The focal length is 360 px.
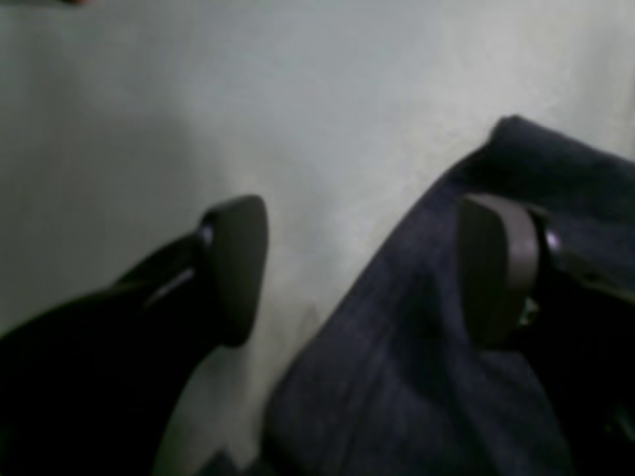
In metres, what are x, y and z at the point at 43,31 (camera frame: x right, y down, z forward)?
(-0.137, -0.105, 0.201)

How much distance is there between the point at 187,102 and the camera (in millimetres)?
182

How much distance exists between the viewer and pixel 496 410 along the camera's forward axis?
11.4 cm

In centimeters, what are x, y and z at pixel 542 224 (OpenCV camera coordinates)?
(5.0, -0.3, 7.4)

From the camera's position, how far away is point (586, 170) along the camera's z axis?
0.447ft

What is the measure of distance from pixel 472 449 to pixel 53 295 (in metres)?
0.176

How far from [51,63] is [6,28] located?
3.5cm

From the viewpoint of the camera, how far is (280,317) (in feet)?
0.491

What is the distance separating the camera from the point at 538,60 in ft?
0.540

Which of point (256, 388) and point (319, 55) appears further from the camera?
point (319, 55)

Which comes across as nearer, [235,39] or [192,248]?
[192,248]

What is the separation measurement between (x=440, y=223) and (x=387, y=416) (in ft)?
0.258

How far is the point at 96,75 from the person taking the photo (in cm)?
19.1

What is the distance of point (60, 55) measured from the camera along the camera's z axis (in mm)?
196

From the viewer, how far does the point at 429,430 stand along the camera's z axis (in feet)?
0.384

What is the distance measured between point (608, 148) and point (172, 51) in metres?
0.214

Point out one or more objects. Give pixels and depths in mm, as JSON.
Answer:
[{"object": "dark fabric", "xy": [398, 370], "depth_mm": 127}]
